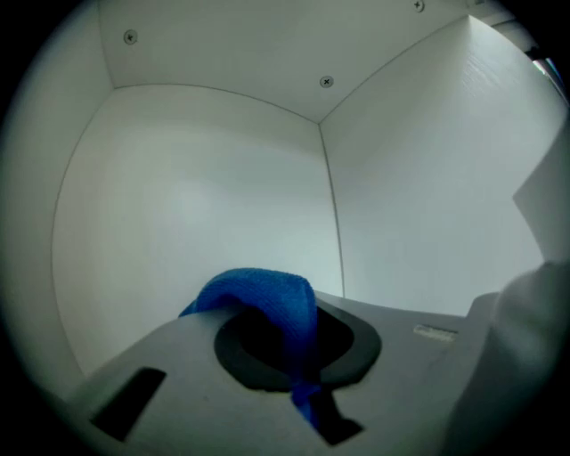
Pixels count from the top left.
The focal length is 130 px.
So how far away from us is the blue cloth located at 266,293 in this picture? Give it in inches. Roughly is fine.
3 inches.

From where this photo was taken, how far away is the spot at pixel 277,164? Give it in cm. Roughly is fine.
12 centimetres.

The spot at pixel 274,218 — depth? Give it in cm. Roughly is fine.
11 centimetres.

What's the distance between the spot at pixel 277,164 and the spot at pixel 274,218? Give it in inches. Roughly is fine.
2 inches.

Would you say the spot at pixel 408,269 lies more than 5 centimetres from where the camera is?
Yes.

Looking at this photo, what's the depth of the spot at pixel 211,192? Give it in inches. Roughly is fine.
4 inches.

